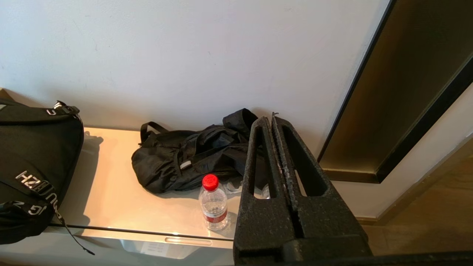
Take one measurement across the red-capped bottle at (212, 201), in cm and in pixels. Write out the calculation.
Actual span ≈ 6.0 cm
Opposite edges: (201, 205), (227, 198)
Span in the image = √((227 - 201)² + (205 - 198)²) = 27 px
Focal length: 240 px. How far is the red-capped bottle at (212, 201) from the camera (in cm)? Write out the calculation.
Depth = focal length × actual span / span in the image = 240 × 6.0 / 27 = 53.3 cm
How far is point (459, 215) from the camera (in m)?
1.450
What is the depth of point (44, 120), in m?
0.650
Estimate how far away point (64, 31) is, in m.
0.613
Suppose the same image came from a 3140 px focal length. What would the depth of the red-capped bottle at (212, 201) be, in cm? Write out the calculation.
Depth = focal length × actual span / span in the image = 3140 × 6.0 / 27 = 697.8 cm
